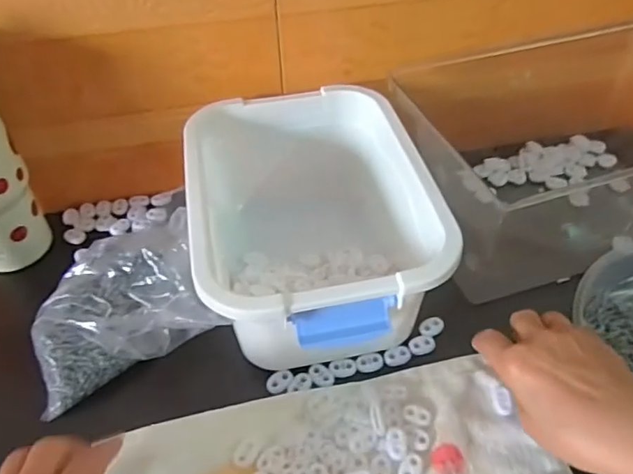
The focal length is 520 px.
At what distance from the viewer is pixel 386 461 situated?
378 mm

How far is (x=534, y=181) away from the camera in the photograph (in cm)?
59.2

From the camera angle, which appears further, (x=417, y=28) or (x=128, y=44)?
(x=417, y=28)

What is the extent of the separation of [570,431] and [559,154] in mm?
381

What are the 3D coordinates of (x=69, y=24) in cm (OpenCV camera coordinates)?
(-21.2, -18.3, 44.5)

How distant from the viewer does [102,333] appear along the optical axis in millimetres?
422

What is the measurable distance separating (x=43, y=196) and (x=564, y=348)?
1.804 feet

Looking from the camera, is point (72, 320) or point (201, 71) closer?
point (72, 320)

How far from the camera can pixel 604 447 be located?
313 millimetres

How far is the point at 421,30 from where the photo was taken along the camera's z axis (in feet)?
1.716

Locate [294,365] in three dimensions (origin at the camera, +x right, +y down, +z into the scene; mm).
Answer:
(-18, 106, 435)

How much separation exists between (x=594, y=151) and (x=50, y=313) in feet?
1.990

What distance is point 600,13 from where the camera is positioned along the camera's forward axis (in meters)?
0.560

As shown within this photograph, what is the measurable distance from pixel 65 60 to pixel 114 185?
176 mm

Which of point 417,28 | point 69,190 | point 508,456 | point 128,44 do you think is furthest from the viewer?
point 69,190

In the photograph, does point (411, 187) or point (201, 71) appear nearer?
point (411, 187)

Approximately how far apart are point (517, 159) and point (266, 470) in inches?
17.22

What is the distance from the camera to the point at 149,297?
17.15 inches

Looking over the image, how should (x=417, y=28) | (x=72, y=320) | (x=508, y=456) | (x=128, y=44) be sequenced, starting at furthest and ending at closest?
(x=417, y=28) > (x=128, y=44) > (x=72, y=320) > (x=508, y=456)

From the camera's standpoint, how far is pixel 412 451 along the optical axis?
38.5 cm

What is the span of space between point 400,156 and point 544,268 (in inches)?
6.94

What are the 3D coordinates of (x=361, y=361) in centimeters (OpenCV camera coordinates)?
(3.8, 10.4, 43.9)

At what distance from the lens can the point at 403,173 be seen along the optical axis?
17.55 inches
